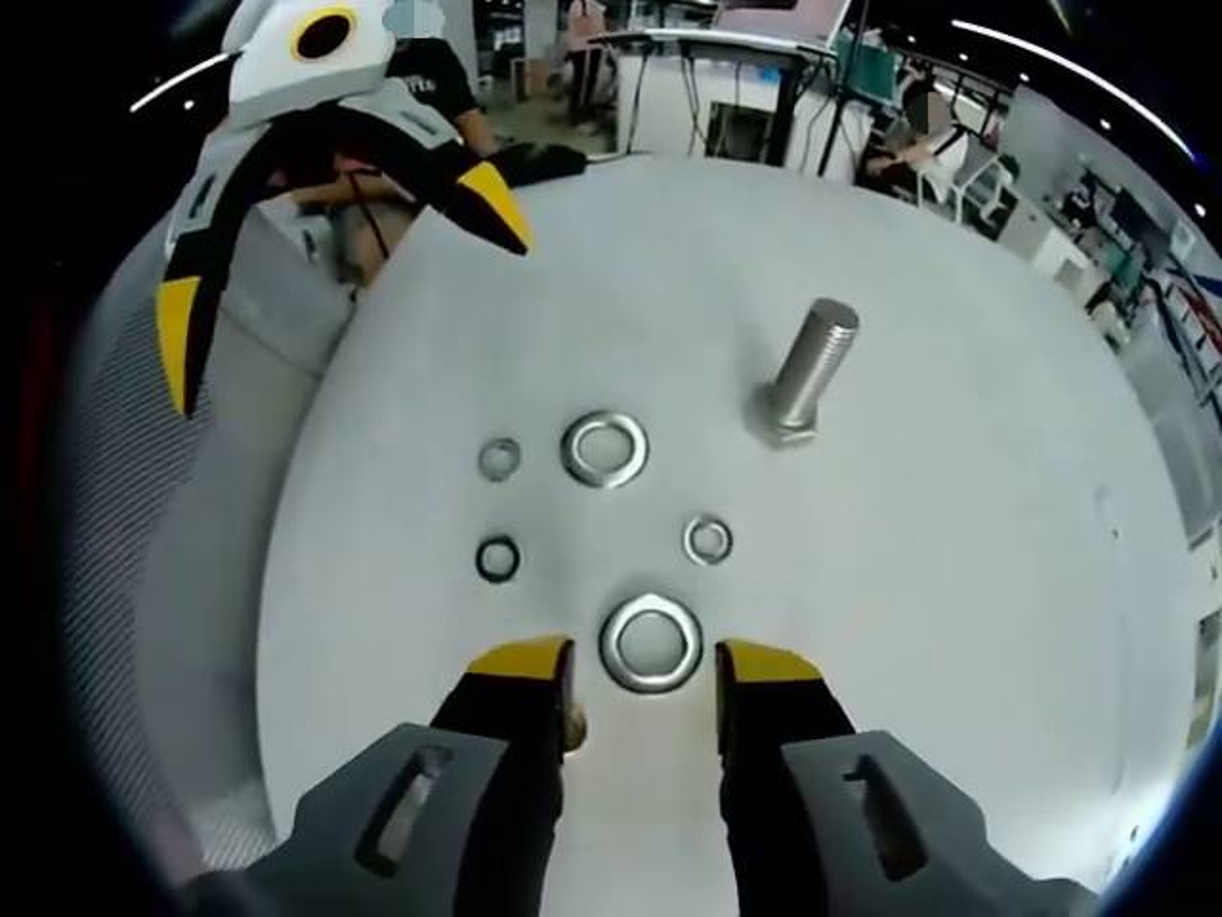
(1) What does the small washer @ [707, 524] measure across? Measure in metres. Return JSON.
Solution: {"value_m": 0.018}
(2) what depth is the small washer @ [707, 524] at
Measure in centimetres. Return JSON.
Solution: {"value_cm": 14.8}
